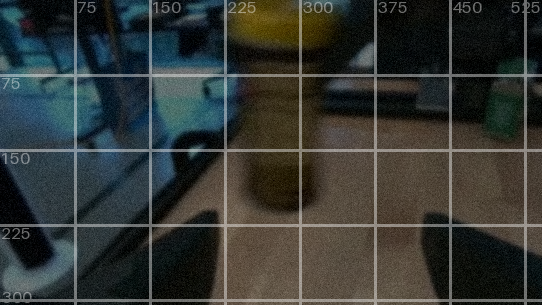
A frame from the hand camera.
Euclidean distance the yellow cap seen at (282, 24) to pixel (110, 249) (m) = 0.34
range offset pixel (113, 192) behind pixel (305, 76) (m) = 1.99
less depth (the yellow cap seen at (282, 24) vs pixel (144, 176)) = yellow cap seen at (282, 24)
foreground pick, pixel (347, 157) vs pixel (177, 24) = pixel (347, 157)
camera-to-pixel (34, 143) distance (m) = 2.82
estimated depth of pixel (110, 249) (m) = 0.41
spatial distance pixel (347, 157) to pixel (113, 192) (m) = 1.92
